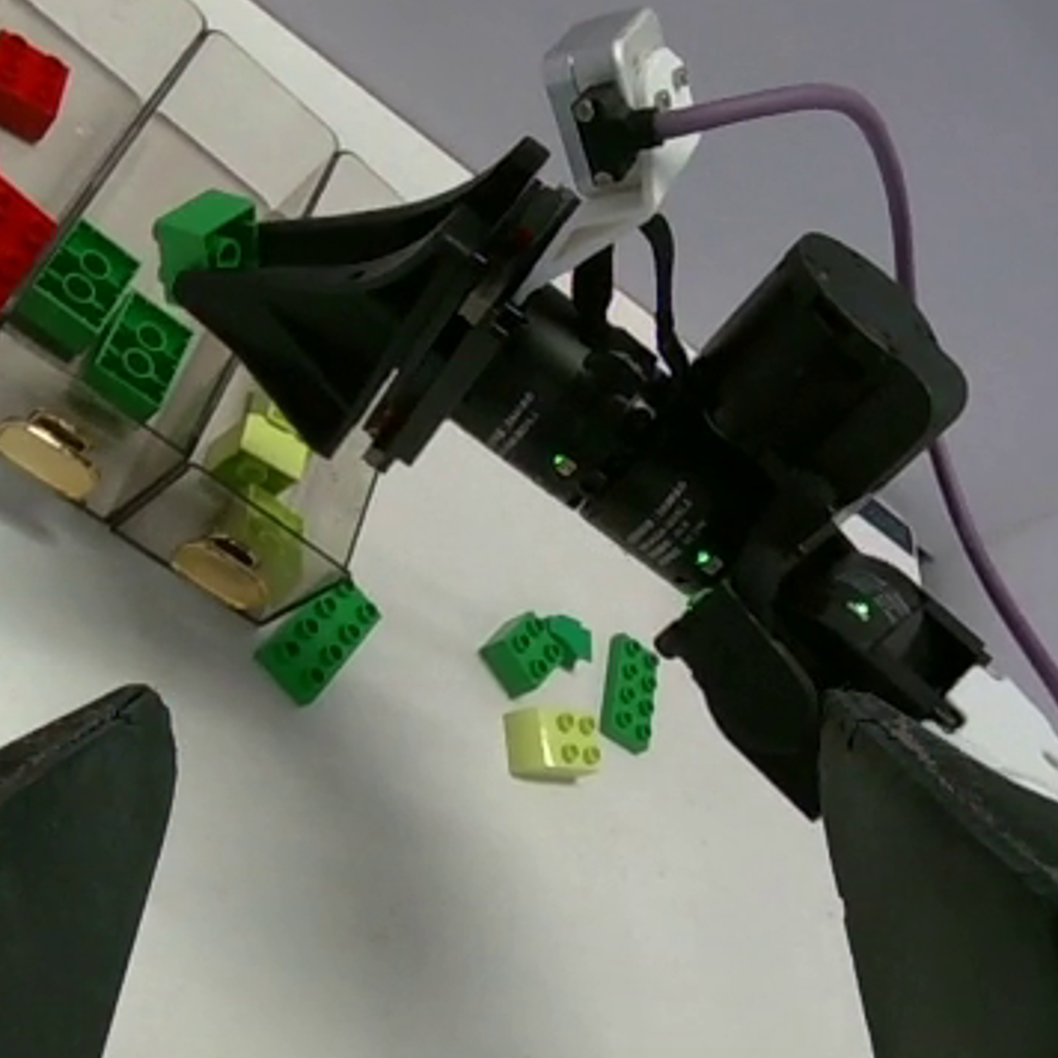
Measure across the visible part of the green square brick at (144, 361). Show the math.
Actual size ≈ 3.3 cm
Edges: (104, 338), (174, 379)
Apparent size = √((174 - 104)² + (379 - 338)²) = 81 px
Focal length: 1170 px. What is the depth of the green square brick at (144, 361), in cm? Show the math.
Distance from the camera = focal length · actual size / apparent size = 1170 · 3.3 / 81 = 47.7 cm
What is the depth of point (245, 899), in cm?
46.0
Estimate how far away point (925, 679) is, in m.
0.36
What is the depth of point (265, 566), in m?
0.47
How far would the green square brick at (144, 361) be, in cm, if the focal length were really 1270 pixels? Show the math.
Distance from the camera = focal length · actual size / apparent size = 1270 · 3.3 / 81 = 51.7 cm
